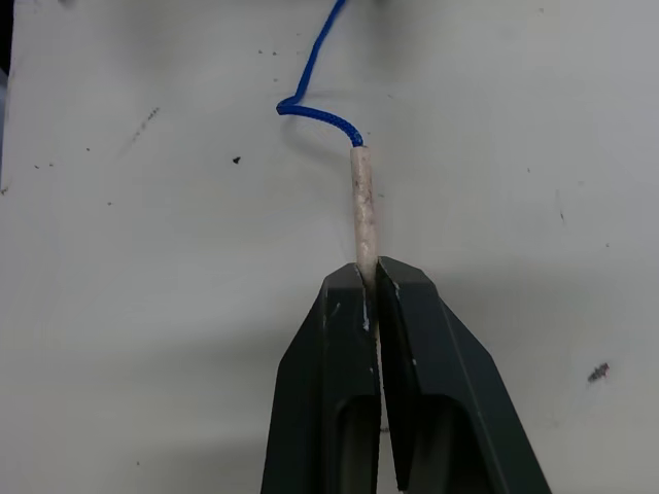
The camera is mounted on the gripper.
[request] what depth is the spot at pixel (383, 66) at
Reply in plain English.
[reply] The spot at pixel (383, 66) is at a depth of 13.3 centimetres.
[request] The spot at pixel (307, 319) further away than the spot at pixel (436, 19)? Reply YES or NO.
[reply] NO
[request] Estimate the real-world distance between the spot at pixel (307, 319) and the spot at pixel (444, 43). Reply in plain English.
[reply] distance from the spot at pixel (307, 319) to the spot at pixel (444, 43) is roughly 11.3 centimetres
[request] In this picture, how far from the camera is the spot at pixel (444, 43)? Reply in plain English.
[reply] The distance between the camera and the spot at pixel (444, 43) comes out to 13.8 centimetres.
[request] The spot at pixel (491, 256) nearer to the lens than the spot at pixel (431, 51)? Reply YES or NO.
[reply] YES
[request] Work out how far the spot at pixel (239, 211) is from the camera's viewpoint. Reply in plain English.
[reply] From where the picture was taken, the spot at pixel (239, 211) is about 12.0 centimetres away.
